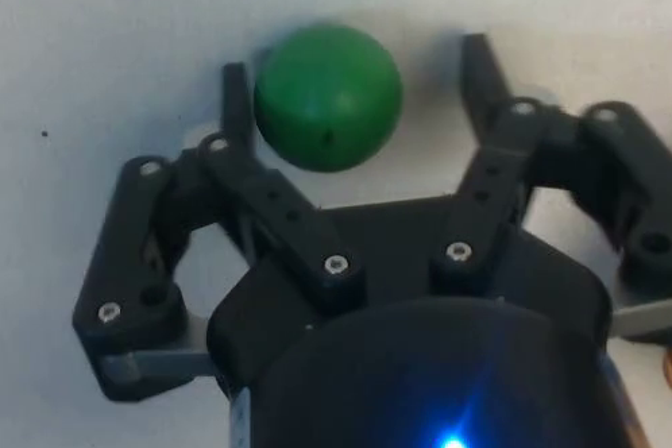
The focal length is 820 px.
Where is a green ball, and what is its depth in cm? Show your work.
Pixel: (329, 88)
Edge pixels: (275, 150), (379, 46)
Apparent size = sqrt((379 - 275)^2 + (150 - 46)^2) = 147 px
Actual size ≈ 4.2 cm
Depth = focal length * actual size / apparent size = 820 * 4.2 / 147 = 23.4 cm
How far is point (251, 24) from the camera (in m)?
0.251
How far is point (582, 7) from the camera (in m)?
0.247
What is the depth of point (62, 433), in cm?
39.7
